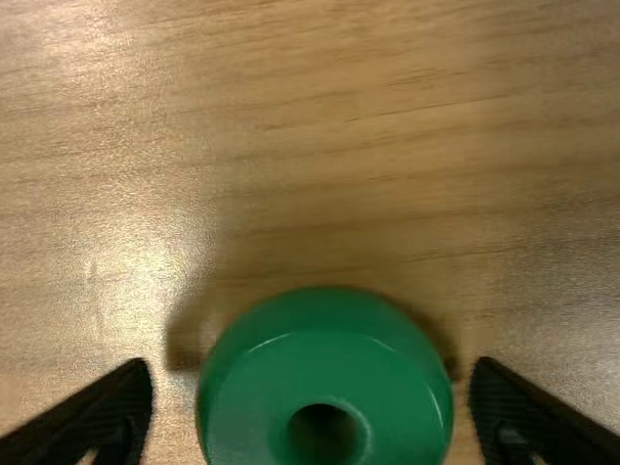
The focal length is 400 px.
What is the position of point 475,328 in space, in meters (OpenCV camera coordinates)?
(0.041, 0.024, 0.098)

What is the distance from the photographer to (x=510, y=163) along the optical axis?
89mm

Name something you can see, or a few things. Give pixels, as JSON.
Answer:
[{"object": "dark green ring", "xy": [324, 378]}]

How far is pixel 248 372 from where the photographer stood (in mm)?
80

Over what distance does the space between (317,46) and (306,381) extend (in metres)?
0.071

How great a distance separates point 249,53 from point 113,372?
74 millimetres

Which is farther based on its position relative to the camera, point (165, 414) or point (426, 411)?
point (165, 414)

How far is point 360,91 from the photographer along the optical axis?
88 mm

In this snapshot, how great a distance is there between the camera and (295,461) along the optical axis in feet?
0.279

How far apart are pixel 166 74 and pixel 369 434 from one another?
3.54 inches

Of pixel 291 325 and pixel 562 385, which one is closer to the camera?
pixel 291 325

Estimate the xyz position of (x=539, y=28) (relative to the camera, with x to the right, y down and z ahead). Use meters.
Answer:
(0.049, -0.043, 0.083)

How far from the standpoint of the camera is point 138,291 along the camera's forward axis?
100 millimetres

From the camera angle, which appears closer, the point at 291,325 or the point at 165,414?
the point at 291,325

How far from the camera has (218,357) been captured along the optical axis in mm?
85

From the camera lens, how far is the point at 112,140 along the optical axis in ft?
0.302

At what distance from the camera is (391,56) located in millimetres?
86

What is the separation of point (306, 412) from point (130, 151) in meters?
0.073
